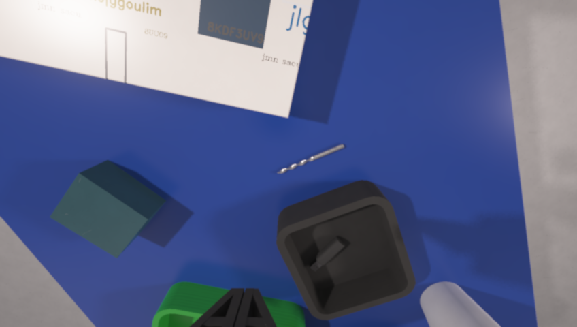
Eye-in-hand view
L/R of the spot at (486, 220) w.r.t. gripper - right
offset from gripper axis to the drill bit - right: 0.038 meters and up: 0.034 meters
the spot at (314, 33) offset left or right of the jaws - right: 0.036 meters
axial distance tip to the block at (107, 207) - 0.119 meters
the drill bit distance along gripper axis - 0.150 meters
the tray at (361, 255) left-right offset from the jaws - right: 0.093 meters
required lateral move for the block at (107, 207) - left
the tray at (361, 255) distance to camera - 0.276 meters
